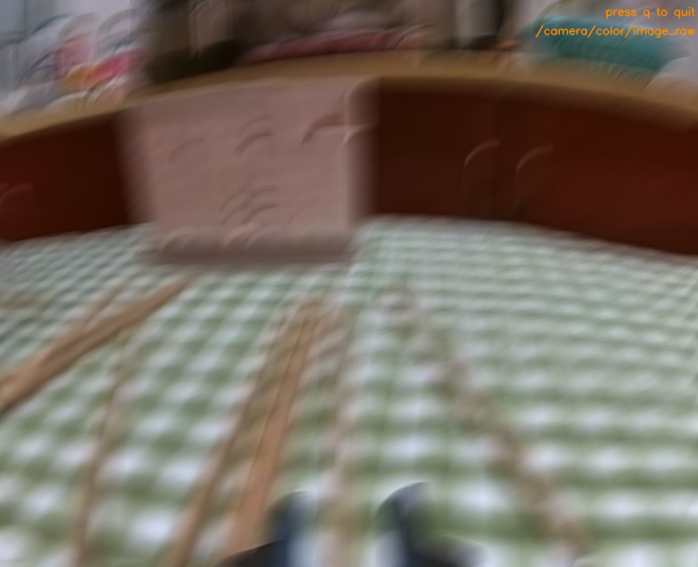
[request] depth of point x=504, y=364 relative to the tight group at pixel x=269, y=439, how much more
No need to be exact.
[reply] 6 cm
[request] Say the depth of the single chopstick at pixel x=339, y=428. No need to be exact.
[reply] 21 cm
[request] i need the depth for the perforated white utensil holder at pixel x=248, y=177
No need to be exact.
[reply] 37 cm
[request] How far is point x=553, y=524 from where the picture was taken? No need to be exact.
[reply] 15 cm
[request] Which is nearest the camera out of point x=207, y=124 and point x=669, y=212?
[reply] point x=207, y=124
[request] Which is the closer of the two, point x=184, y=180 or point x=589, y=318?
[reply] point x=589, y=318
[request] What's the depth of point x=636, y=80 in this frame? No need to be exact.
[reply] 51 cm
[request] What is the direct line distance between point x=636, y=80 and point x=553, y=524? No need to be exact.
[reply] 57 cm
